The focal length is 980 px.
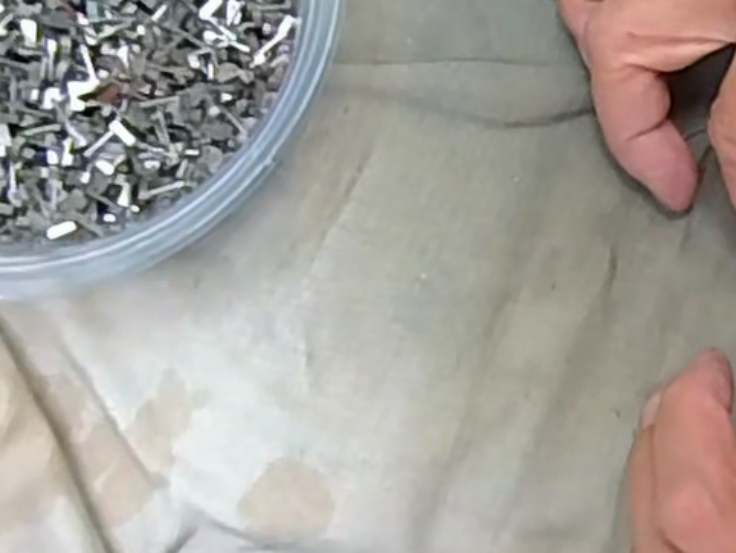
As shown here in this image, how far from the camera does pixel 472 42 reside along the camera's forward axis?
0.25m

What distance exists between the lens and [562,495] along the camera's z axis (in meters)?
0.24

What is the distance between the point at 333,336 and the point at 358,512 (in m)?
0.04

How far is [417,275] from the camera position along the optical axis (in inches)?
9.57

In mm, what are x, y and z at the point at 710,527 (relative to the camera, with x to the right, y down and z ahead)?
(66, 48, 187)

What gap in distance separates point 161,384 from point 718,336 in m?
0.14

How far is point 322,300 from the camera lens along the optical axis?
0.24m

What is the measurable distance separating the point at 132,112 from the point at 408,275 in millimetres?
76

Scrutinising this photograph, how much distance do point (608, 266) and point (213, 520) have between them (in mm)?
114

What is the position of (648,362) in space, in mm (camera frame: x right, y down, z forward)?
(69, 21, 238)

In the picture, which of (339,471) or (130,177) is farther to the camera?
(339,471)

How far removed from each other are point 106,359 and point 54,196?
0.05 metres

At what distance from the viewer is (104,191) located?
8.49 inches

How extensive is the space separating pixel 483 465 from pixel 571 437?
2.3 cm

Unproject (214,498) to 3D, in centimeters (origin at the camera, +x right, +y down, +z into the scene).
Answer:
(-3.6, 5.3, 24.3)

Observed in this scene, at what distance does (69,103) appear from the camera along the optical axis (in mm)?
209

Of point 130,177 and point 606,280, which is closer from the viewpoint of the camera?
point 130,177

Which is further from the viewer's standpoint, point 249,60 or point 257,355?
point 257,355

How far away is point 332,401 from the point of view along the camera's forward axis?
0.24m

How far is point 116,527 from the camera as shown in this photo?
0.25 meters

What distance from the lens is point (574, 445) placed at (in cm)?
23.7
